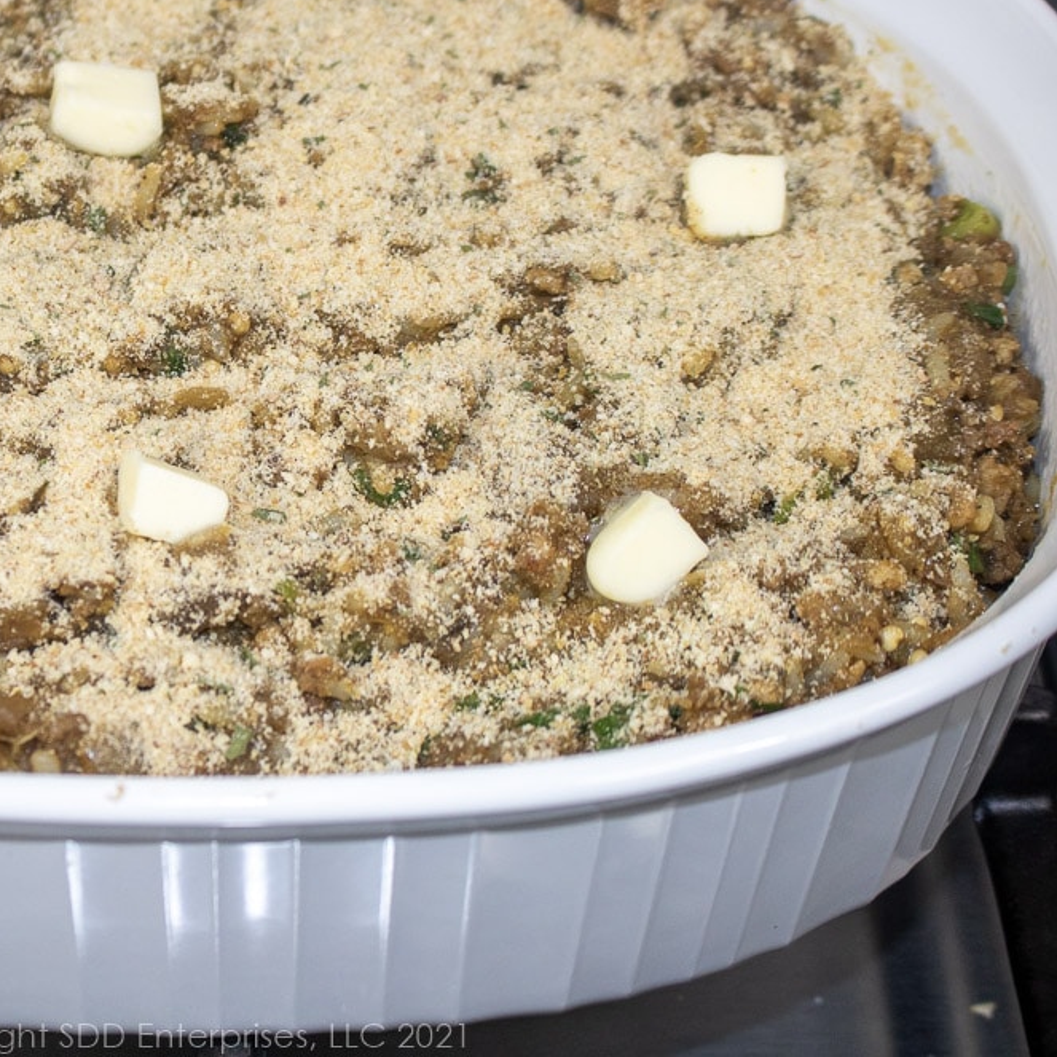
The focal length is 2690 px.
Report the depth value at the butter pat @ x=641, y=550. That's 42 cm.
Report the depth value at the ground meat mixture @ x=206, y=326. That's 46 cm.
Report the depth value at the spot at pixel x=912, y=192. That's 49 cm.
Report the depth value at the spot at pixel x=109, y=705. That's 40 cm.
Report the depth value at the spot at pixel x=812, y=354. That's 45 cm.
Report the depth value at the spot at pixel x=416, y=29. That's 51 cm.
